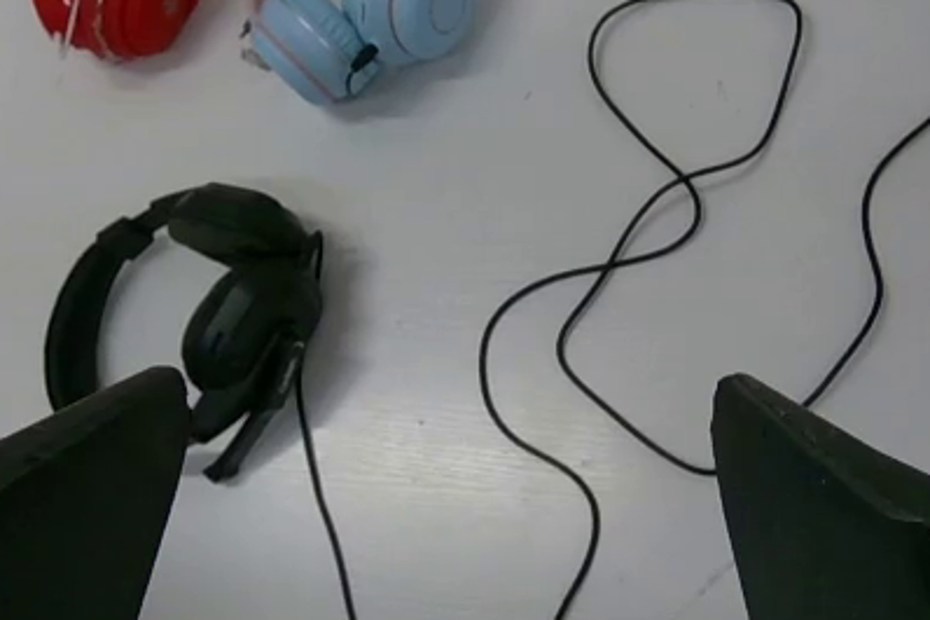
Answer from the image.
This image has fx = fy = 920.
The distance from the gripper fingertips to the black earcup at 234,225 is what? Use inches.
approximately 15.9 inches
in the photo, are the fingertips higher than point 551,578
yes
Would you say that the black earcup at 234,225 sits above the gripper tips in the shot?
yes
